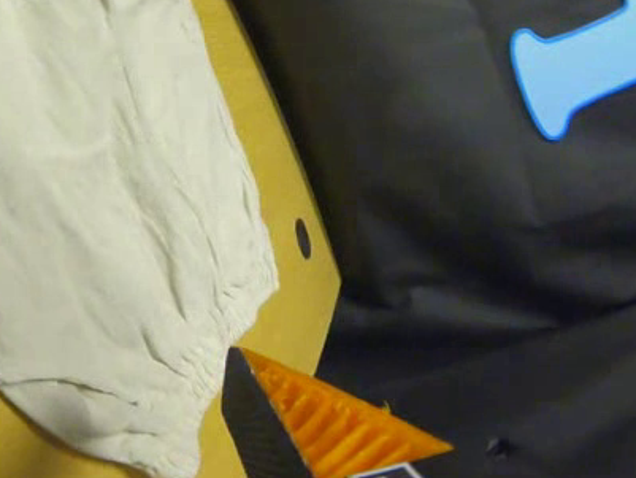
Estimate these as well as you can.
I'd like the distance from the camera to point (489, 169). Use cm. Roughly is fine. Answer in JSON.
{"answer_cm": 69}
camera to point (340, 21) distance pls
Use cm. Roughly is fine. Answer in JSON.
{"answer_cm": 63}
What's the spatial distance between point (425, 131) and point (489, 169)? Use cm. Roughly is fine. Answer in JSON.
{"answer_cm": 11}
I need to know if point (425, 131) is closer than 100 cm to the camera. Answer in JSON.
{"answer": true}
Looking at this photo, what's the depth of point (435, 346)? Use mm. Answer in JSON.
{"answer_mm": 896}
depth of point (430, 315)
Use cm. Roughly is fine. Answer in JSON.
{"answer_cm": 85}
